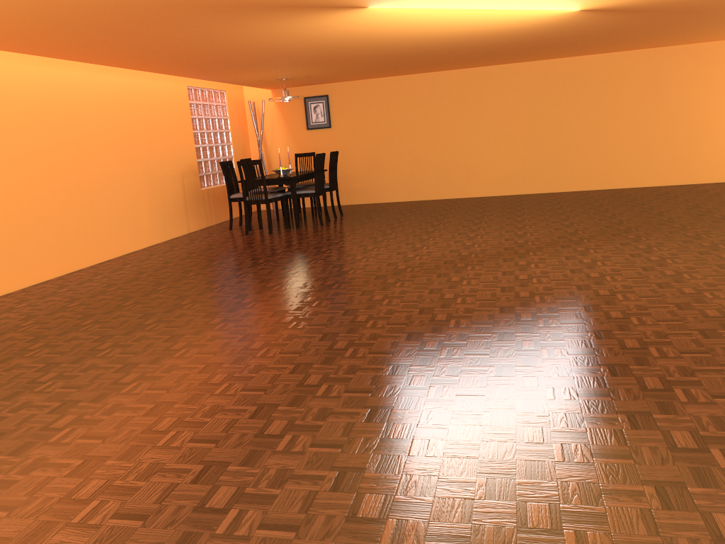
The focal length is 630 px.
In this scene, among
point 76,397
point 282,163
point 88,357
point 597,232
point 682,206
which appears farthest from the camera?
point 282,163

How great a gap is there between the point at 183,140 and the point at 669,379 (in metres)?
6.39

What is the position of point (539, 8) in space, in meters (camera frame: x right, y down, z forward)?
(1.25, -1.86, 4.44)

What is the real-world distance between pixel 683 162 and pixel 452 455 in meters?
7.50

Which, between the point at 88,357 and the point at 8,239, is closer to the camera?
the point at 88,357

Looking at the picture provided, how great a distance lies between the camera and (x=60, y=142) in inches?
213

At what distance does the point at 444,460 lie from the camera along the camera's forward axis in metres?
1.82

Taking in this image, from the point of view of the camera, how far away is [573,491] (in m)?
1.61

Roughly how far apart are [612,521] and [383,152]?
7.71 meters

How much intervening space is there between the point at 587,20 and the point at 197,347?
4145mm

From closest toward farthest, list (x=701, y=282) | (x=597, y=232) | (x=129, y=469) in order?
(x=129, y=469) < (x=701, y=282) < (x=597, y=232)

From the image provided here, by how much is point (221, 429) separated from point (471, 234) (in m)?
3.89

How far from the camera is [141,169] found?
6564 mm

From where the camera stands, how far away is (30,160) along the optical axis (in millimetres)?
5054

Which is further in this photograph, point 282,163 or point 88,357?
point 282,163

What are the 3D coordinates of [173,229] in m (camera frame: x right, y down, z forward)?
(-2.15, -0.49, 7.12)

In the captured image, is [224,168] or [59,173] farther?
[224,168]

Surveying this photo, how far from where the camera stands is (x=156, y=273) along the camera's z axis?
5.11 meters

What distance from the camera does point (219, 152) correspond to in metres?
8.34

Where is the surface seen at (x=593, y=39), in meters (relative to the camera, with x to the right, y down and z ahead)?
(2.36, -2.38, 6.42)

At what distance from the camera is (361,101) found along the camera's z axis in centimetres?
875

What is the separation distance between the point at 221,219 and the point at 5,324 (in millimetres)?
4599

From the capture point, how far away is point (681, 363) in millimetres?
2371
